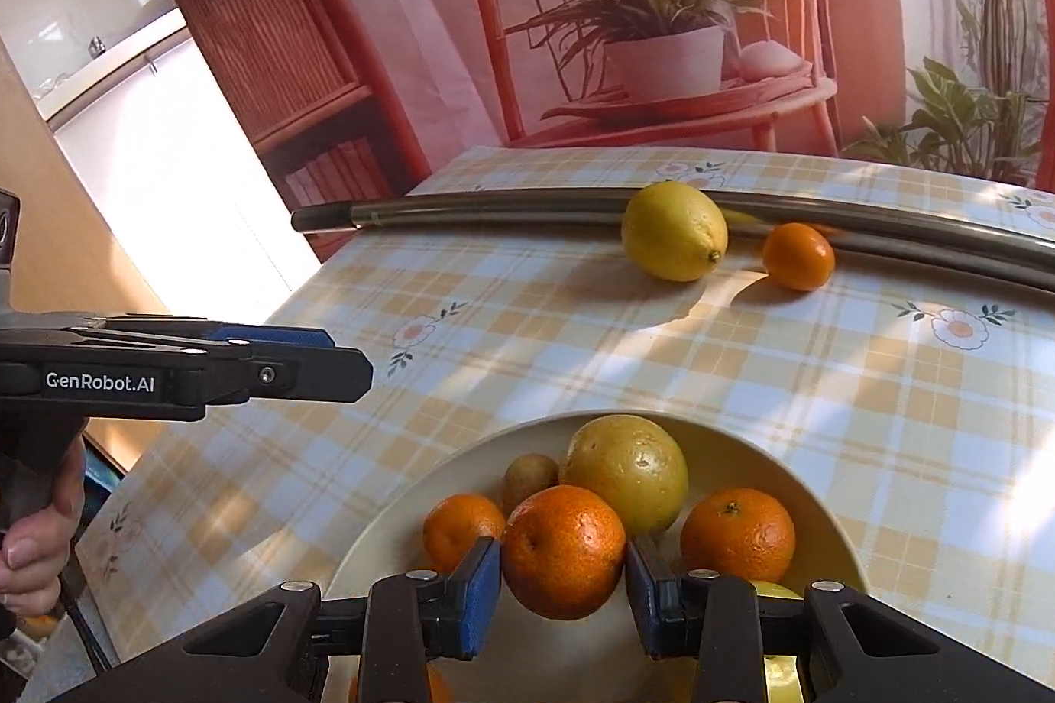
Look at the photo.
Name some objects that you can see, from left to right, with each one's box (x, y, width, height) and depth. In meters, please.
small brown fruit: [502, 454, 56, 62], 0.213 m
yellow lemon: [622, 181, 106, 101], 0.280 m
potted green plant: [845, 57, 197, 128], 0.594 m

